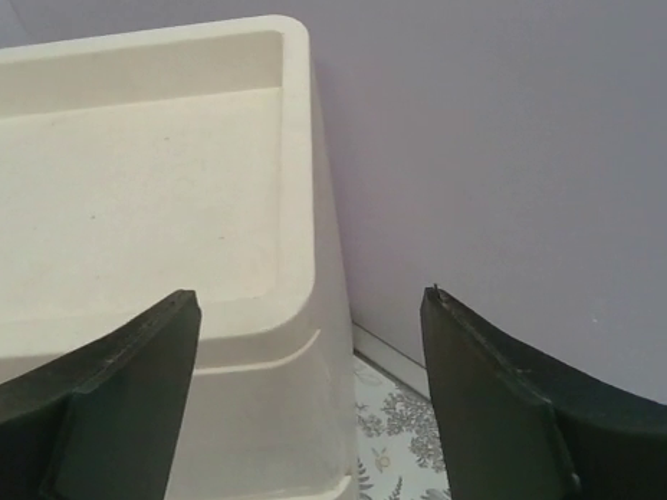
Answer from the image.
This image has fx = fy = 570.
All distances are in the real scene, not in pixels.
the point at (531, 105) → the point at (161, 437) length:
22 cm
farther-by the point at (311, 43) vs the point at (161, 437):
22 cm
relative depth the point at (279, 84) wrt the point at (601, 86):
9 cm
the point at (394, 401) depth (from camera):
46 cm
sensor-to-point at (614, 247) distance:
29 cm
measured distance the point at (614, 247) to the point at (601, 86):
9 cm
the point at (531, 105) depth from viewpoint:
26 cm
